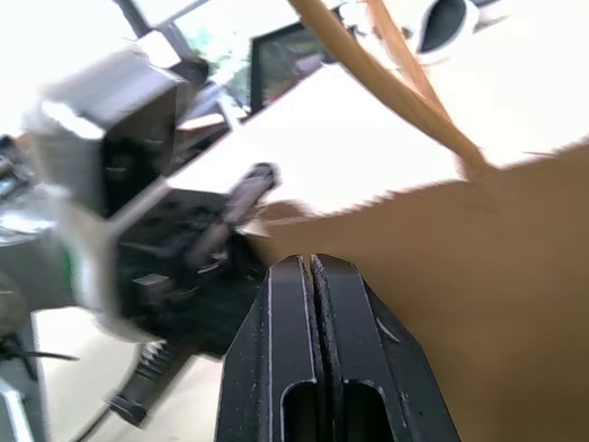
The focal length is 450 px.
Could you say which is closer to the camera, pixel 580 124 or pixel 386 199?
pixel 386 199

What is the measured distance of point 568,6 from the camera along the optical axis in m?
0.484

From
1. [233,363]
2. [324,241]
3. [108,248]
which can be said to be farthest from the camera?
[108,248]

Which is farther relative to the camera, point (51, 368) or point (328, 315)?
point (51, 368)

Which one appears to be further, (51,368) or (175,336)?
(51,368)

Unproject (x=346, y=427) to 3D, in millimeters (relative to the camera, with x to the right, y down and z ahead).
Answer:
(7, 30, 63)

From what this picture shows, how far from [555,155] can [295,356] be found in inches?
2.06

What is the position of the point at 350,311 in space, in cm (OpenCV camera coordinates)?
(0.9, 1.5, 7.2)

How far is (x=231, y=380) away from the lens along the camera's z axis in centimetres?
6.4

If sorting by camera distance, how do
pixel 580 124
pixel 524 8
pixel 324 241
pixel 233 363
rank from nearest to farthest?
1. pixel 233 363
2. pixel 324 241
3. pixel 580 124
4. pixel 524 8

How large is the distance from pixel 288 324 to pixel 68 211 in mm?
111

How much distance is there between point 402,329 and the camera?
72 mm

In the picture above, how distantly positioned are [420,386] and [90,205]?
0.397ft

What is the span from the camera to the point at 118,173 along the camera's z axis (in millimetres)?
140

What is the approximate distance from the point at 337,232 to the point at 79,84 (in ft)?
0.291

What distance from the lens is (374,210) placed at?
0.091 metres

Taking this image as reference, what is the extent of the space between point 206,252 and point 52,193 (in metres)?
0.057

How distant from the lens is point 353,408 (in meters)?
0.062

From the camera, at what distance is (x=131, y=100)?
0.423 feet

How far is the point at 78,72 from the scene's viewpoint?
5.06 inches

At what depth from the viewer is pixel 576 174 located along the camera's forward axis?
7.2cm

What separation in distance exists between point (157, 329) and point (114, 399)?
3.4 cm

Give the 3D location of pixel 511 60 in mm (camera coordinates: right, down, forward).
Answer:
(211, -156, 445)
